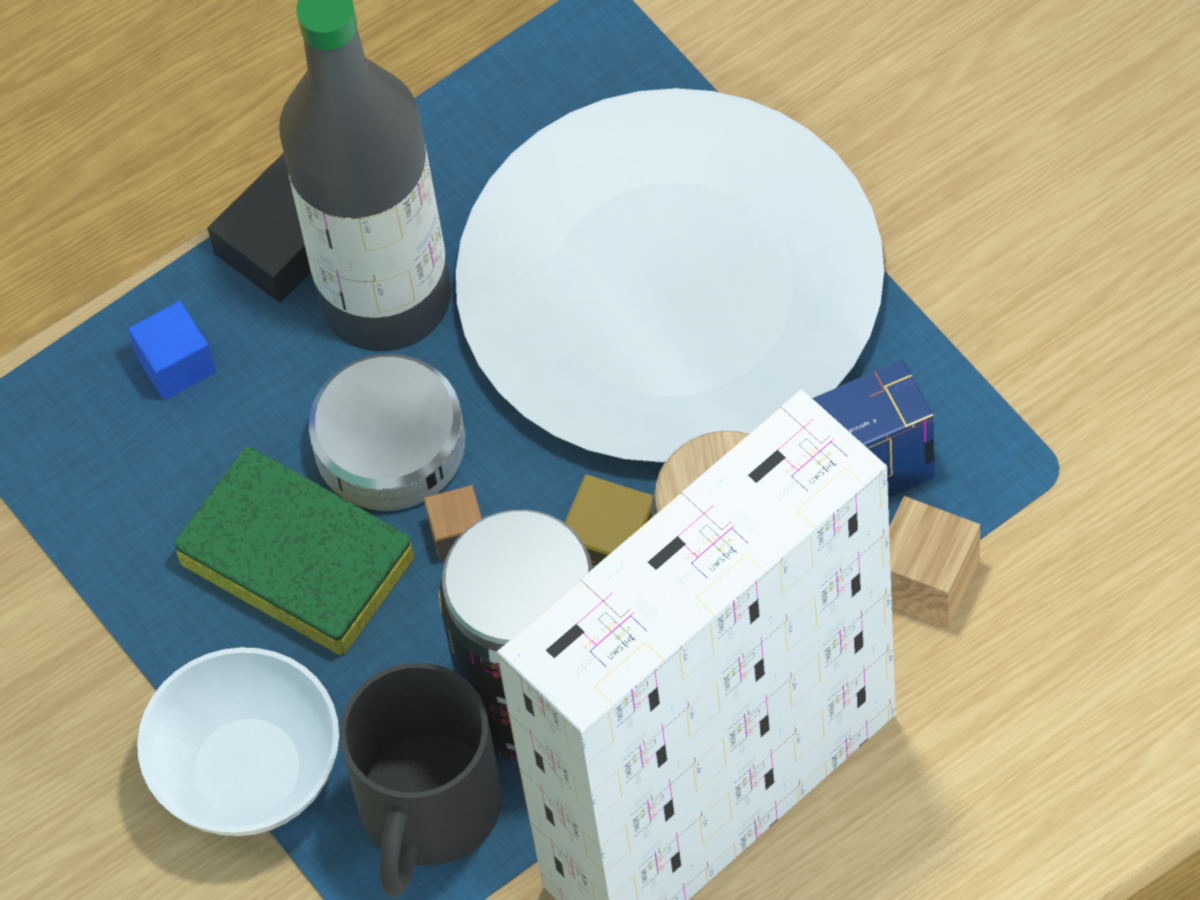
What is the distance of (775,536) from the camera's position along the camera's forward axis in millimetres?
2474

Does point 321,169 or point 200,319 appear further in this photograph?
point 200,319

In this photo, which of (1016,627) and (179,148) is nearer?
(1016,627)

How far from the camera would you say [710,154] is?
2909mm

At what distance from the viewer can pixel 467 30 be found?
12.763 ft

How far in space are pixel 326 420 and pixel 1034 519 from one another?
39.6cm

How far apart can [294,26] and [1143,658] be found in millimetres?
1337

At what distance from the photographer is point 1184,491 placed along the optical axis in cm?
280.2

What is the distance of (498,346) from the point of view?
9.352 feet

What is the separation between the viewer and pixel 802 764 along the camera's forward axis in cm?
269.3

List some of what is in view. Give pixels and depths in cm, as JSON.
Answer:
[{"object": "block", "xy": [931, 560], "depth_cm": 274.1}, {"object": "box", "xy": [708, 666], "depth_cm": 249.7}]

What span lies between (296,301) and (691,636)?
0.521 meters

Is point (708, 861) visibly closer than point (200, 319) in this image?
Yes

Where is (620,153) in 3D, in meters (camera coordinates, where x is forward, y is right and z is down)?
(2.912, 0.012, -0.170)

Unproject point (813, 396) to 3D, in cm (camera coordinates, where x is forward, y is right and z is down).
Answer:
(281.8, 11.9, -3.0)

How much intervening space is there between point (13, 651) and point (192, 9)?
1.200m

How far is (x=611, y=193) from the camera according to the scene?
2.907 metres

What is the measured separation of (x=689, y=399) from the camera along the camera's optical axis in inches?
111.86
